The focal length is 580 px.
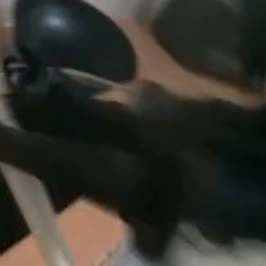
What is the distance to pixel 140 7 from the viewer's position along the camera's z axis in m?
2.06

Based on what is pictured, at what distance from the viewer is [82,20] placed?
4.075 feet

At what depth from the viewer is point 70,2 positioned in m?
1.25

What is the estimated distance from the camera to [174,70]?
1838 mm

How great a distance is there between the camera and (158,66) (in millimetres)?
1776

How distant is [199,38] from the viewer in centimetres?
192.6

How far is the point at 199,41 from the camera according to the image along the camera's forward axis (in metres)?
1.92
